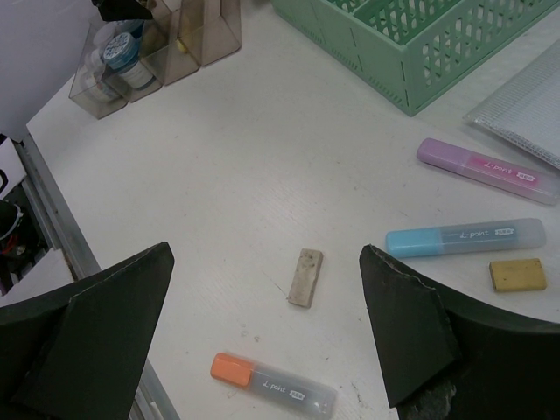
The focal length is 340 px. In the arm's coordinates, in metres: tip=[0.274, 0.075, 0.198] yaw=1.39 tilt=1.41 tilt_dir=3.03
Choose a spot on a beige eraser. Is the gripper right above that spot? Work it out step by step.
Beige eraser: at (304, 277)
Where the gripper would land: (354, 330)
Gap right in the picture ≈ -0.040 m
Gap up in the picture ≈ 0.050 m
Picture right, in the arm's axes = (cos(yaw), sin(yaw)) = (cos(1.39), sin(1.39)) = (0.180, 0.984)
Picture up, in the arm's axes = (-sin(yaw), cos(yaw)) = (-0.984, 0.180)
Move = gap right × picture right + gap up × picture up = -0.040 × (0.180, 0.984) + 0.050 × (-0.984, 0.180) = (-0.056, -0.030) m
Target = tip + move = (0.274, 0.075) + (-0.056, -0.030) = (0.218, 0.045) m
Distance to move = √((-0.056)² + (-0.030)²) = 0.064 m
Lined up (within 0.02 m)? 0.064 ≥ 0.02, so no
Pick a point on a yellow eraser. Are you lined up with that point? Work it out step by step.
Yellow eraser: at (517, 274)
Where the gripper would land: (354, 330)
Gap right in the picture ≈ 0.129 m
Gap up in the picture ≈ 0.029 m
Picture right, in the arm's axes = (cos(yaw), sin(yaw)) = (cos(1.39), sin(1.39)) = (0.180, 0.984)
Picture up, in the arm's axes = (-sin(yaw), cos(yaw)) = (-0.984, 0.180)
Move = gap right × picture right + gap up × picture up = 0.129 × (0.180, 0.984) + 0.029 × (-0.984, 0.180) = (-0.005, 0.132) m
Target = tip + move = (0.274, 0.075) + (-0.005, 0.132) = (0.269, 0.207) m
Distance to move = √((-0.005)² + 0.132²) = 0.132 m
Lined up (within 0.02 m)? 0.132 ≥ 0.02, so no
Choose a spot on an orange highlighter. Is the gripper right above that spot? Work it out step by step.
Orange highlighter: at (271, 382)
Where the gripper would land: (354, 330)
Gap right in the picture ≈ -0.073 m
Gap up in the picture ≈ -0.041 m
Picture right, in the arm's axes = (cos(yaw), sin(yaw)) = (cos(1.39), sin(1.39)) = (0.180, 0.984)
Picture up, in the arm's axes = (-sin(yaw), cos(yaw)) = (-0.984, 0.180)
Move = gap right × picture right + gap up × picture up = -0.073 × (0.180, 0.984) + (-0.041) × (-0.984, 0.180) = (0.027, -0.079) m
Target = tip + move = (0.274, 0.075) + (0.027, -0.079) = (0.301, -0.004) m
Distance to move = √(0.027² + (-0.079)²) = 0.083 m
Lined up (within 0.02 m)? 0.083 ≥ 0.02, so no
